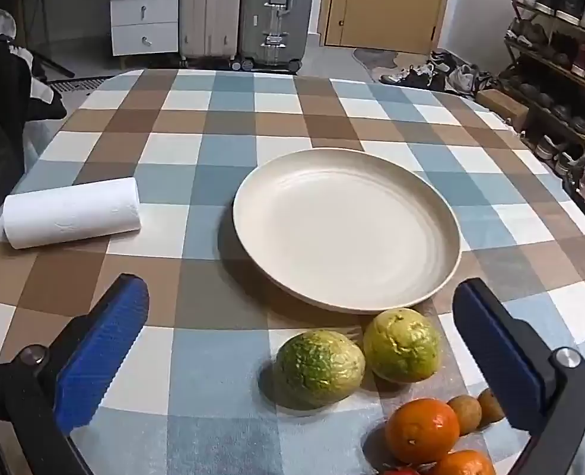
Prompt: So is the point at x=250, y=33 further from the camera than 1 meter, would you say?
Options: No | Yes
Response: Yes

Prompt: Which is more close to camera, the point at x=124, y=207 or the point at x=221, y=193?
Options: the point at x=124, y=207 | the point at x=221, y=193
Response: the point at x=124, y=207

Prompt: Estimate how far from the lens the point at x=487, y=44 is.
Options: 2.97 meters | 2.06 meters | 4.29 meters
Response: 2.06 meters

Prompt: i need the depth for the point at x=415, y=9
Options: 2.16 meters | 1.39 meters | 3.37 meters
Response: 2.16 meters

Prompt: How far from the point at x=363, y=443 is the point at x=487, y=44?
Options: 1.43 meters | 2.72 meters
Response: 2.72 meters

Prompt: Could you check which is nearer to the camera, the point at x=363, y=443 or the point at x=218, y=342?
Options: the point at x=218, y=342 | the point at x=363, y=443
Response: the point at x=363, y=443

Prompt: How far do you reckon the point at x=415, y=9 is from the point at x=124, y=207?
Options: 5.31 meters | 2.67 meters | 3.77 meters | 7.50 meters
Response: 2.67 meters

